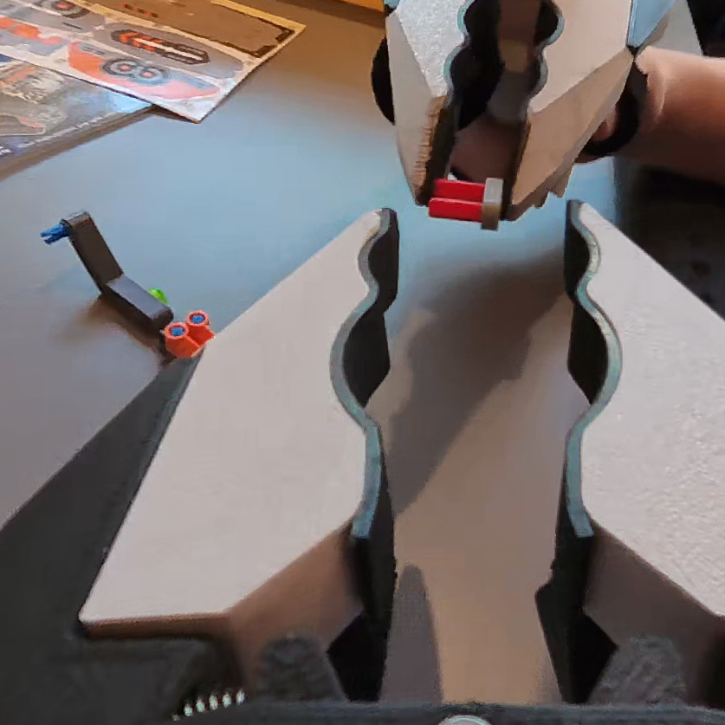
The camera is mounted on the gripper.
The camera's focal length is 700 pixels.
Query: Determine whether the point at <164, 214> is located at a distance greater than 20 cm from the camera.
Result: yes
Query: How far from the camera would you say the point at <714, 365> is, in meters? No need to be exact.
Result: Roughly 0.09 m.
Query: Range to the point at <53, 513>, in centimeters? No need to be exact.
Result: The point at <53, 513> sits about 8 cm away.
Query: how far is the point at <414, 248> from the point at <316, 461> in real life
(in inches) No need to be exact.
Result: Best guess: 9 in.
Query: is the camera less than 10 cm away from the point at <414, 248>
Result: no
